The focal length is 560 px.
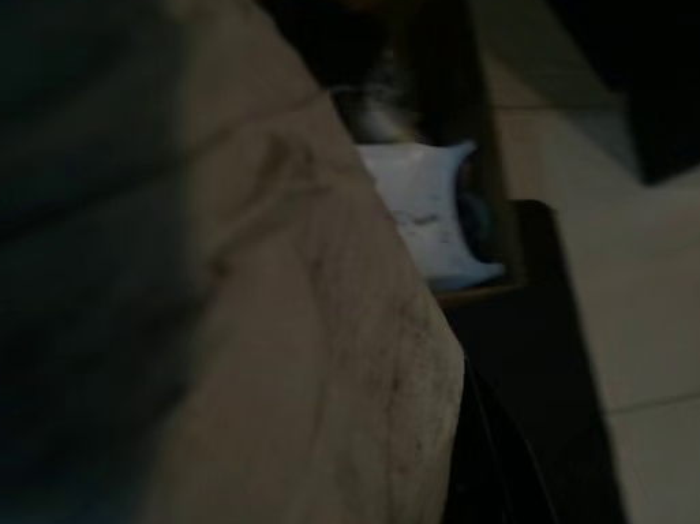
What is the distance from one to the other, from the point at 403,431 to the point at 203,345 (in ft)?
0.091

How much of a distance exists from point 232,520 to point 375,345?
1.07 inches

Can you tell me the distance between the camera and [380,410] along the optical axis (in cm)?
7.0

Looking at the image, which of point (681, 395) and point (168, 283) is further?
point (681, 395)

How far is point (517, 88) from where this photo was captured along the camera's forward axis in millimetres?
883

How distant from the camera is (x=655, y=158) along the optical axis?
894 millimetres

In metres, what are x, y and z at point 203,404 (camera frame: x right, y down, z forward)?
(-0.017, 0.016, 0.063)

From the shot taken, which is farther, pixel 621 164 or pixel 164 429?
pixel 621 164

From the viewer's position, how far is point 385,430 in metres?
0.070

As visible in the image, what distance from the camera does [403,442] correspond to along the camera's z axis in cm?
7.1

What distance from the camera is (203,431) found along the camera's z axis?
2.47 inches

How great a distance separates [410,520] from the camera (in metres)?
0.071

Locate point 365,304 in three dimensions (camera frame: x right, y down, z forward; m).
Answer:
(0.002, 0.006, 0.073)

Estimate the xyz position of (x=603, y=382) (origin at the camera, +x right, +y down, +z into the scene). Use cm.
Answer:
(37.0, 17.6, 81.4)

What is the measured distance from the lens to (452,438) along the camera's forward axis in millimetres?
79

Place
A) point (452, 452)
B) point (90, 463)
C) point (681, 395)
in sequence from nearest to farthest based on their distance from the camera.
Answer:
point (90, 463) < point (452, 452) < point (681, 395)

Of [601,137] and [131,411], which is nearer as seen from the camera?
[131,411]

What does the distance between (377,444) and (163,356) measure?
0.028 meters

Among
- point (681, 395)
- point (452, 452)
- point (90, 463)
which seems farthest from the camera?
point (681, 395)

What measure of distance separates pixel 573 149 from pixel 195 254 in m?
0.922

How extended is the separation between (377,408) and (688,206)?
1.051 m

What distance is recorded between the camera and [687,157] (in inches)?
33.42
